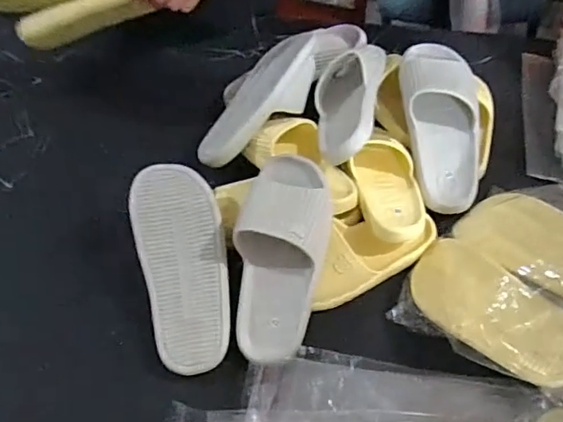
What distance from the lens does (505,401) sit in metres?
0.558

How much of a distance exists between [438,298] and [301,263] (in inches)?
7.05

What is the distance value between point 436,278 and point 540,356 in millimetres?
171

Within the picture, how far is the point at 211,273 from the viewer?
675mm

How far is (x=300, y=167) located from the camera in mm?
689

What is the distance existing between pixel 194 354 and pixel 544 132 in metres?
0.624

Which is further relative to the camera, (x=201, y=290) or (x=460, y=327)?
(x=201, y=290)

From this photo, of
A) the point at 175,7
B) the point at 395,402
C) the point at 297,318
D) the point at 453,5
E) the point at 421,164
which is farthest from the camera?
the point at 453,5

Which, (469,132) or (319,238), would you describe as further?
(469,132)

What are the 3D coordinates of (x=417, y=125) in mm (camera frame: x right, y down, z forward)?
(206, -126, 764)

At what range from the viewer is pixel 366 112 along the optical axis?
74.9 cm

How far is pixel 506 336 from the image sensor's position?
53.3 centimetres

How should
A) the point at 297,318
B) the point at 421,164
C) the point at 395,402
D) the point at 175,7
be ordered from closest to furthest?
1. the point at 395,402
2. the point at 297,318
3. the point at 421,164
4. the point at 175,7

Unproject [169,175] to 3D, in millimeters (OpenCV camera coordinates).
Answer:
(-145, -45, 716)

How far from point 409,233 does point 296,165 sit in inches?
7.11

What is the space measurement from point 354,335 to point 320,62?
428 mm

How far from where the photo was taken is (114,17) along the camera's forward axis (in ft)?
2.757

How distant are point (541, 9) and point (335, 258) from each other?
1133mm

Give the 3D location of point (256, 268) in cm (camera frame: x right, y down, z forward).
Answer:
(-3.0, 7.5, 66.4)

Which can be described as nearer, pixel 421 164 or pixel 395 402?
pixel 395 402

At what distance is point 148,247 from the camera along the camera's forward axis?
68.1cm

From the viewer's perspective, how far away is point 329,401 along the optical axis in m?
0.594

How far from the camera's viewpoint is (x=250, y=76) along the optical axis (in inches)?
33.18
